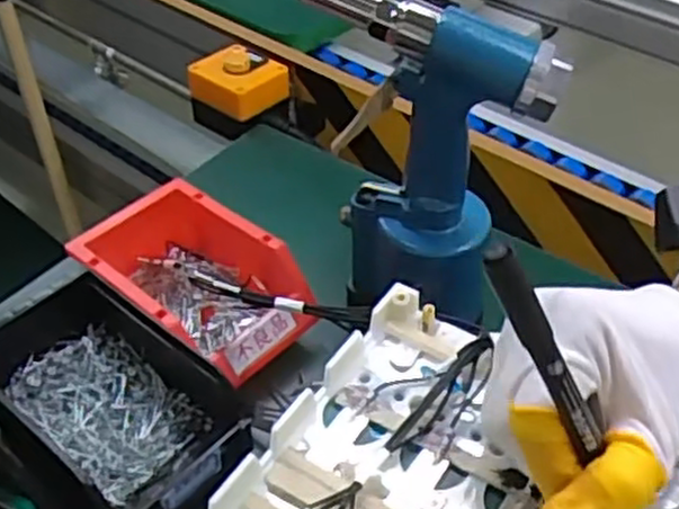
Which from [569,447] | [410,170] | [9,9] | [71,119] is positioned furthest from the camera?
[71,119]

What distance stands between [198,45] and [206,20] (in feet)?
0.135

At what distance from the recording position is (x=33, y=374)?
56.8 centimetres

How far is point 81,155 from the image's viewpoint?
1525mm

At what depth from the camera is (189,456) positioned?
21.08 inches

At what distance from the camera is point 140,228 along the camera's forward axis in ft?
2.123

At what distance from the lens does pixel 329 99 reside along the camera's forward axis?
0.899m

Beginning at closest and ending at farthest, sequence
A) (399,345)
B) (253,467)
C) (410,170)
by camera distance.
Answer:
1. (253,467)
2. (399,345)
3. (410,170)

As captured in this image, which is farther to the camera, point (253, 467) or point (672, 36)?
point (672, 36)

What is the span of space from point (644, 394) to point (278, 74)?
0.665 meters

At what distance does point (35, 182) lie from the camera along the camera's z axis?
235.5 cm

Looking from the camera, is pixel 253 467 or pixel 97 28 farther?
pixel 97 28

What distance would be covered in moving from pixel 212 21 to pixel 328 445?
73.4 cm

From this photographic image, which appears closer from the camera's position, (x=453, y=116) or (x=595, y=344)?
(x=595, y=344)

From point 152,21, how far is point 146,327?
0.667 meters

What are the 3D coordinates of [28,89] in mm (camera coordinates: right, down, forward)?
(-562, -299, 1491)

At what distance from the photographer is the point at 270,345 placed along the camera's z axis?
58.5 centimetres

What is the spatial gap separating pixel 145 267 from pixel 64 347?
92mm

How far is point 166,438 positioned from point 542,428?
12.21 inches

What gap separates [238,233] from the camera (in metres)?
0.623

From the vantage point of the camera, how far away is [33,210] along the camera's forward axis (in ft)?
7.885

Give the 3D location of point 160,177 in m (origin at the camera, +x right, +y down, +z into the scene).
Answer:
(-0.321, -0.138, 1.469)

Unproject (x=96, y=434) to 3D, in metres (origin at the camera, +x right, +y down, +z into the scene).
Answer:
(-0.161, 0.119, 0.543)
